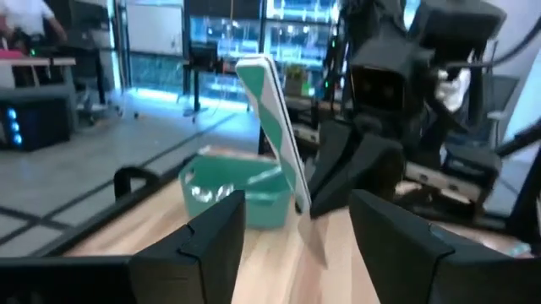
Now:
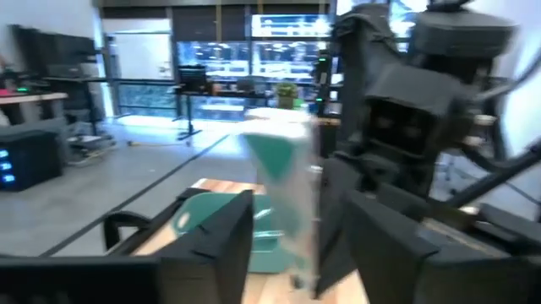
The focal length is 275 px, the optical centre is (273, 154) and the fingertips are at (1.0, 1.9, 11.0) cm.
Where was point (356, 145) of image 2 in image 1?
[349, 110]
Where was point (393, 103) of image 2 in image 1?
[371, 69]
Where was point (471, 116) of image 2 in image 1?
[435, 77]
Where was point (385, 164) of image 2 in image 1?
[370, 121]
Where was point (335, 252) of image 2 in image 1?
[326, 187]
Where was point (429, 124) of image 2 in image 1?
[401, 85]
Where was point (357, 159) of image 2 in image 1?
[351, 122]
